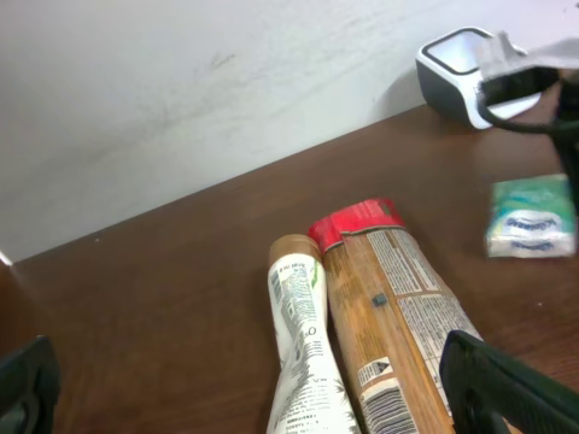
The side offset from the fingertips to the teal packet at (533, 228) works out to 20.0 cm to the right.
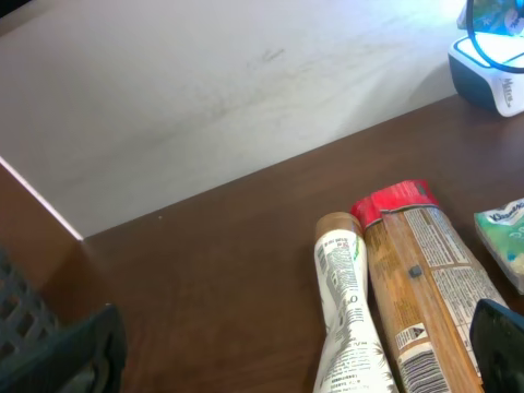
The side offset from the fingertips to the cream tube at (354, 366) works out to 3.4 cm to the right.
